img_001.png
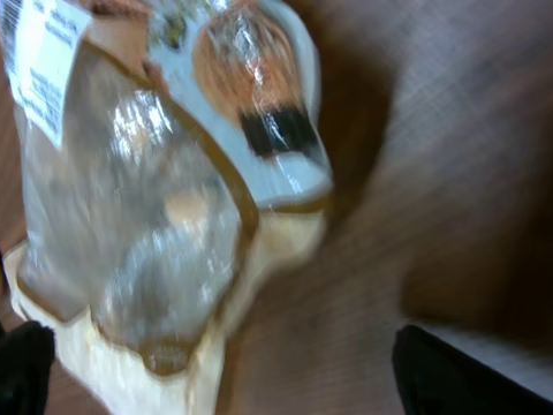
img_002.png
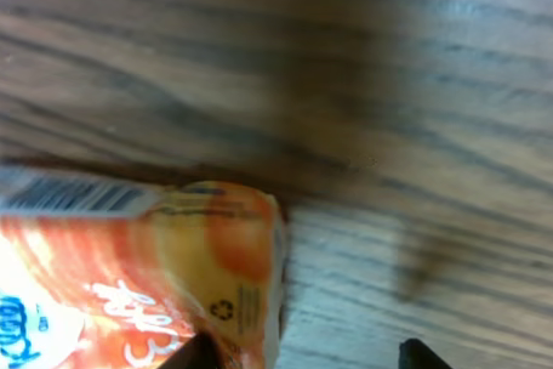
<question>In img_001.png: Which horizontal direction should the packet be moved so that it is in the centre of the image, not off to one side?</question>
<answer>right</answer>
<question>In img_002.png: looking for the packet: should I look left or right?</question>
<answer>left</answer>
